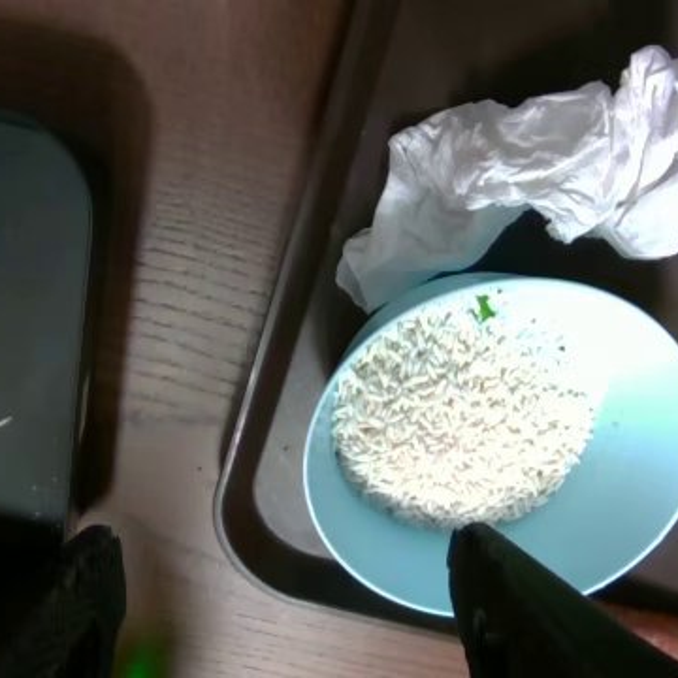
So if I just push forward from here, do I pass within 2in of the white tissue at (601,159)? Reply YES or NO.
NO
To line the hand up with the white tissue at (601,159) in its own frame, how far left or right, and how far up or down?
right 8.5cm, up 4.5cm
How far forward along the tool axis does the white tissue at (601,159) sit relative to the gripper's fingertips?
about 9.4cm
